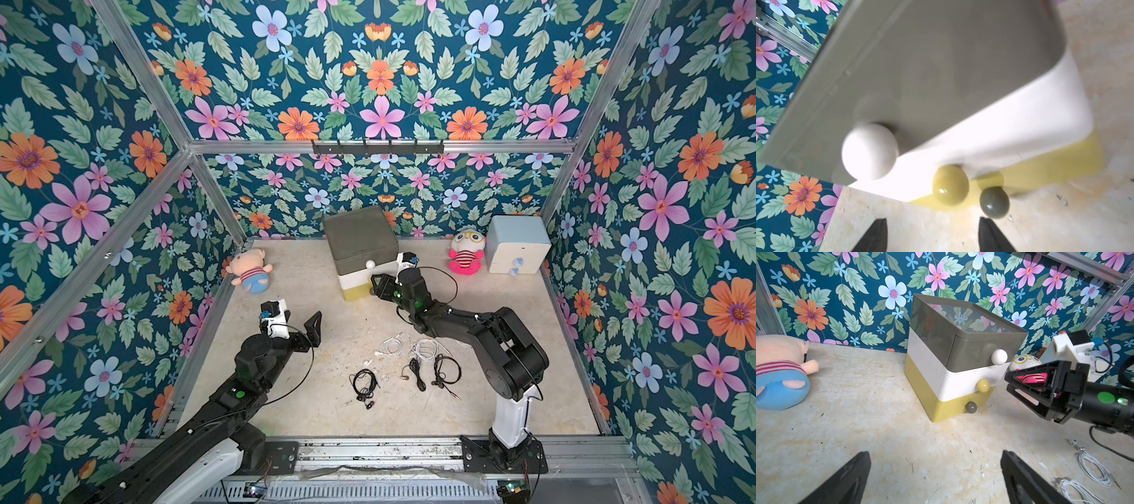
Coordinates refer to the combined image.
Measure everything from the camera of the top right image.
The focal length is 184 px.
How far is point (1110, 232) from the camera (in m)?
0.146
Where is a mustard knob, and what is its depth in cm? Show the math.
Pixel: (950, 185)
Edge pixels: (932, 185), (969, 185)
Span in the image = 969 − 932 = 37 px
Physical span ≈ 2.7 cm
Depth = focal length × physical span / span in the image = 184 × 2.7 / 37 = 13.4 cm
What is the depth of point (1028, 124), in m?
0.104
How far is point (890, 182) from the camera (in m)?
0.165
